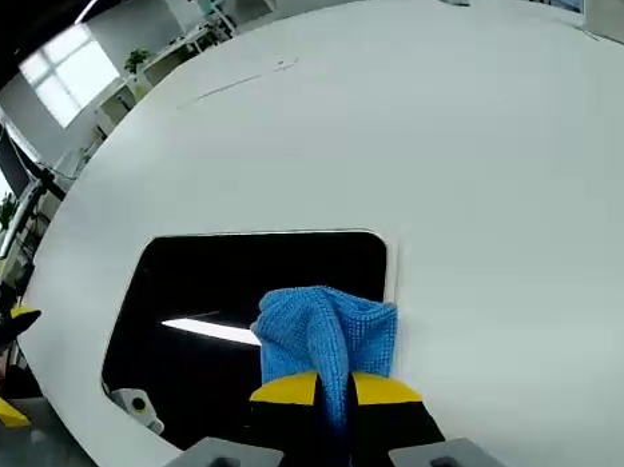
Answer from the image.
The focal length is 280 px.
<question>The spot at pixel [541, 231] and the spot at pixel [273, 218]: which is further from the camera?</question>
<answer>the spot at pixel [273, 218]</answer>
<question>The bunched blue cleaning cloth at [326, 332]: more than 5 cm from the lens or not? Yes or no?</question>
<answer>yes</answer>
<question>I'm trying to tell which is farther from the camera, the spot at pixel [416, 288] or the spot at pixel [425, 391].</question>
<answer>the spot at pixel [416, 288]</answer>
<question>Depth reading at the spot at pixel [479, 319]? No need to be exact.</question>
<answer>13 cm</answer>
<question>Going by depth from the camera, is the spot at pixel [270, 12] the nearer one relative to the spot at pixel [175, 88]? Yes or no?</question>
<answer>no</answer>
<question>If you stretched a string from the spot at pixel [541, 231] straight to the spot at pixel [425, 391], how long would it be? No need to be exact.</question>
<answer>12 cm</answer>
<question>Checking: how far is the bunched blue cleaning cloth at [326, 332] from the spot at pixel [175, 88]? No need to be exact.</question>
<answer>80 cm</answer>
